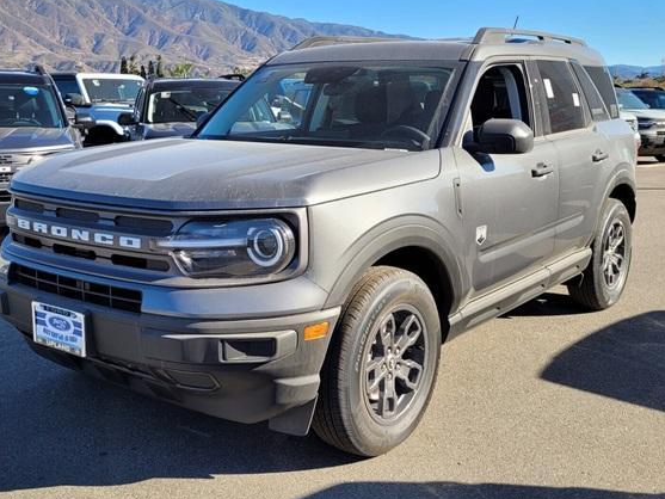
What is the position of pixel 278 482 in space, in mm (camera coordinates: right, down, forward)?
(-234, 1014, 3159)

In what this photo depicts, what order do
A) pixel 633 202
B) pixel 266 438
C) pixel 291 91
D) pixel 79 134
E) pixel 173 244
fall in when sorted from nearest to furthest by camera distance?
pixel 173 244 < pixel 266 438 < pixel 291 91 < pixel 633 202 < pixel 79 134

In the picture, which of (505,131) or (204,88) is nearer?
(505,131)

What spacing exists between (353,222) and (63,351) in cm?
137

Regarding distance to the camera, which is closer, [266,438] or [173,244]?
[173,244]

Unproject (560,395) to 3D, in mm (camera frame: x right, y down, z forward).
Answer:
(1281, 822, 4098)

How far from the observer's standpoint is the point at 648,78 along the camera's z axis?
2622 inches

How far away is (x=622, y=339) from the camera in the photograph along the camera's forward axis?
16.5ft

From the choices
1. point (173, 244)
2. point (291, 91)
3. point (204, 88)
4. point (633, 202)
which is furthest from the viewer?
point (204, 88)

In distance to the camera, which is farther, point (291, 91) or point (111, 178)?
point (291, 91)

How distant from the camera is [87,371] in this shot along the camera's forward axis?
3.25m

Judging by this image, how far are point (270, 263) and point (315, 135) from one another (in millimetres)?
1442

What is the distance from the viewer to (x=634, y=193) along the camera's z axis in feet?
19.1

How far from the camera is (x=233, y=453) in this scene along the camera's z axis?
11.2ft

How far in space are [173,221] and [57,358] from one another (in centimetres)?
101

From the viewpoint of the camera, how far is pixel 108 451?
339 cm

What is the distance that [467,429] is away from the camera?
3.67m

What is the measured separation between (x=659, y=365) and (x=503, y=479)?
190 cm

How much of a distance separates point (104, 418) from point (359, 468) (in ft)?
4.51

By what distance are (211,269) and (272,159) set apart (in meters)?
0.80

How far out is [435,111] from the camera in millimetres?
3875

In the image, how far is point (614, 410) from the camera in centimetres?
394

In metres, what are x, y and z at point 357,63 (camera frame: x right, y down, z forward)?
(0.15, -1.12, 4.35)
